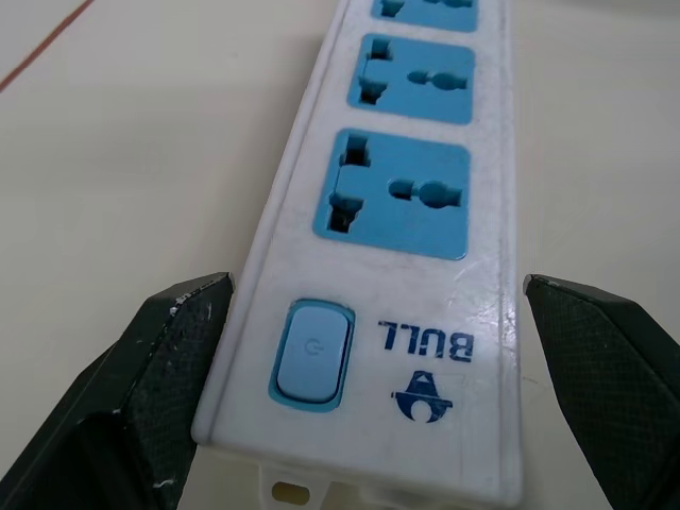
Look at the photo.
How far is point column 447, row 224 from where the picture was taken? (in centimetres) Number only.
9.1
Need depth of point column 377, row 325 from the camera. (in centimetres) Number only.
7.9
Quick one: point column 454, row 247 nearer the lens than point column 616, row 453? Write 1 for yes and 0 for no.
0
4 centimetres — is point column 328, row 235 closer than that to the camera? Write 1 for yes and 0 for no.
0
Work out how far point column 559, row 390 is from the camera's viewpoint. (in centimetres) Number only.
7.8
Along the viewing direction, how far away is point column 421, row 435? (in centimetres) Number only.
7.1
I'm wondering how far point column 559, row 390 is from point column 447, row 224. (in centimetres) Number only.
3.9
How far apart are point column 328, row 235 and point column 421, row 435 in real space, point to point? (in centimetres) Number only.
4.2
